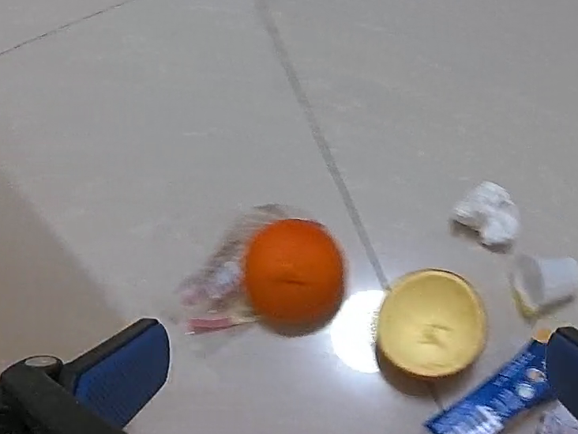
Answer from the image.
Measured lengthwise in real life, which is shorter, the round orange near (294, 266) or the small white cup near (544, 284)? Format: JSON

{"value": "small white cup"}

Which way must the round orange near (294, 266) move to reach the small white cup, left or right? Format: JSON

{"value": "right"}

